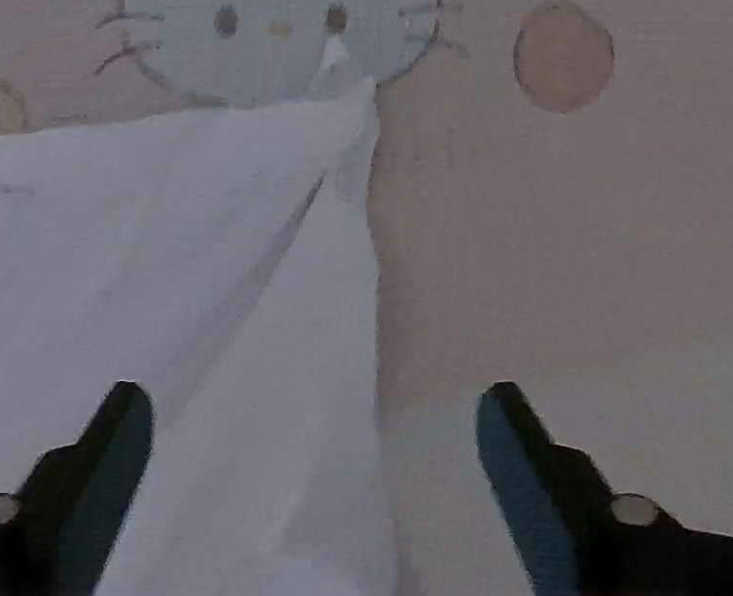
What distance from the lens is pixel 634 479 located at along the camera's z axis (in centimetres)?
27.1

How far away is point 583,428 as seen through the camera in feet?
0.921

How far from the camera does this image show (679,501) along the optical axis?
0.265m

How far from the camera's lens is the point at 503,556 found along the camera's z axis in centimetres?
26.2
